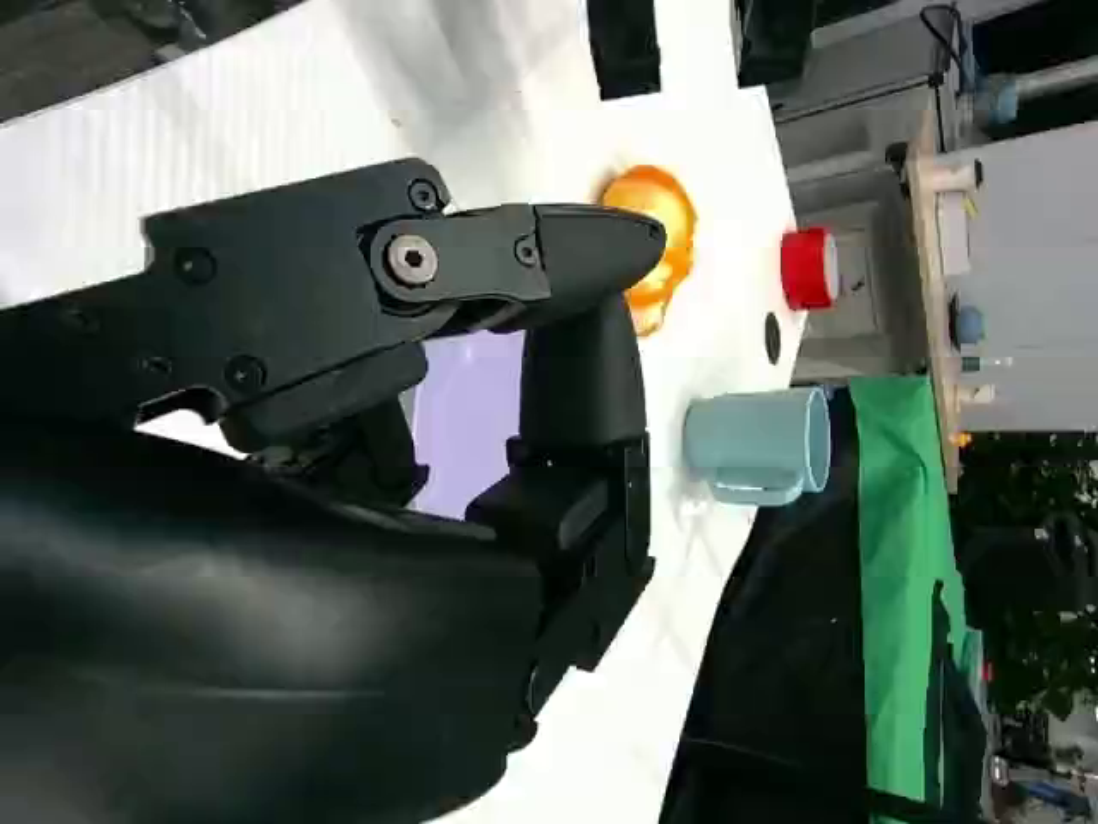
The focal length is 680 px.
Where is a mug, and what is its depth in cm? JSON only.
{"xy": [755, 443], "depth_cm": 48.1}
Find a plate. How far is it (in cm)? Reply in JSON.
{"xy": [465, 404], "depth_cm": 30.7}
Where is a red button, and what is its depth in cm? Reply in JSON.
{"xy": [807, 265], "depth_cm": 76.0}
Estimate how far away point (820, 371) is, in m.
2.303
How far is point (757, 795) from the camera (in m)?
0.777
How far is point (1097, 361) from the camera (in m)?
2.155
